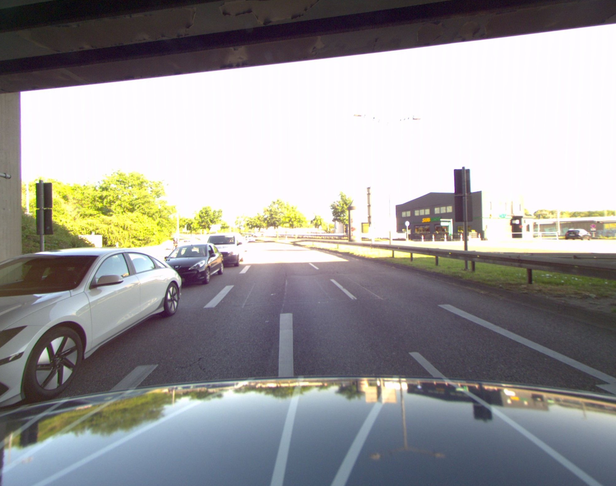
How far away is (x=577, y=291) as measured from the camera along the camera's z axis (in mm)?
6663

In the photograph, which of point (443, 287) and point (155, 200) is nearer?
point (443, 287)

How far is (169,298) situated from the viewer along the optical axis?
5.68 metres

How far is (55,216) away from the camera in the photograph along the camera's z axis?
4129 centimetres

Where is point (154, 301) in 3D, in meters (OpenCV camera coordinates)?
(-2.79, 1.06, 5.07)

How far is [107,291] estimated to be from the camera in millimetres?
3597

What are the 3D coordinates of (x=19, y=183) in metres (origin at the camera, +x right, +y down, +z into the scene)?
(-8.69, -1.79, 8.22)

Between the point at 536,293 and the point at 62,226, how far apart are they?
19916 millimetres

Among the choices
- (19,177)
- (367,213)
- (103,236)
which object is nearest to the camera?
(19,177)

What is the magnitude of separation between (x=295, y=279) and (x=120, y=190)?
53.1m

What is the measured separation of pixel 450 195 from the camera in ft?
152

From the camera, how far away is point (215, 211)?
5622 cm

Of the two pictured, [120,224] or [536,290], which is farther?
[120,224]

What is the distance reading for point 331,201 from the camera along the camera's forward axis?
55342 mm

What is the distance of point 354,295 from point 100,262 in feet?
18.7

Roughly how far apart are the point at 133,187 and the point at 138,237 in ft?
57.3

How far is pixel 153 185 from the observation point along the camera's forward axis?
183ft

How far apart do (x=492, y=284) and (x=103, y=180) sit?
62872mm

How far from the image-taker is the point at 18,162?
26.8 ft

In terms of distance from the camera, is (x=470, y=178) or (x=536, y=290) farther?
(x=470, y=178)

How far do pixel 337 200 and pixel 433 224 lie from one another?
18549 millimetres

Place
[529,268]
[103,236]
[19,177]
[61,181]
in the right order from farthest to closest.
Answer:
1. [61,181]
2. [103,236]
3. [19,177]
4. [529,268]

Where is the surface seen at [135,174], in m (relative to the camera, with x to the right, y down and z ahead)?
(-32.81, -13.03, 52.43)
